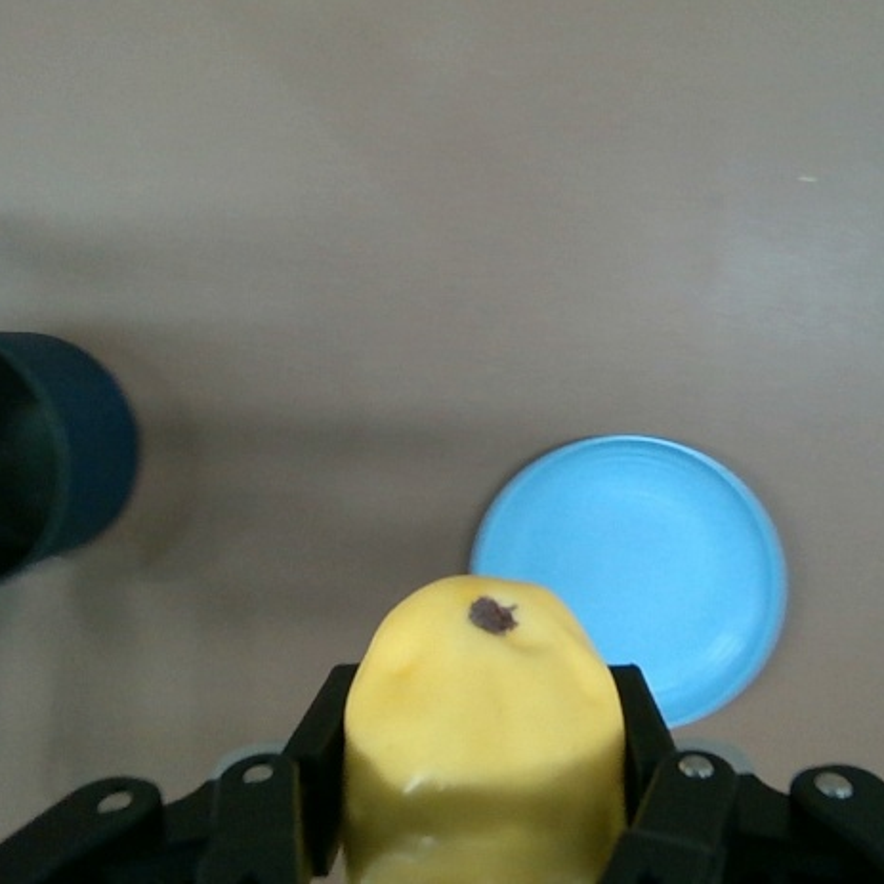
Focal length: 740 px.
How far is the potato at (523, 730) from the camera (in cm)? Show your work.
Real span ≈ 4.9 cm
Edge pixels: (344, 730), (625, 730)
Span in pixels = 625 − 344 = 281 px
Distance = focal length × real span / span in pixels = 740 × 4.9 / 281 = 12.9 cm
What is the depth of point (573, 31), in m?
0.461
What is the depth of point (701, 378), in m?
0.476
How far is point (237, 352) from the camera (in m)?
0.506
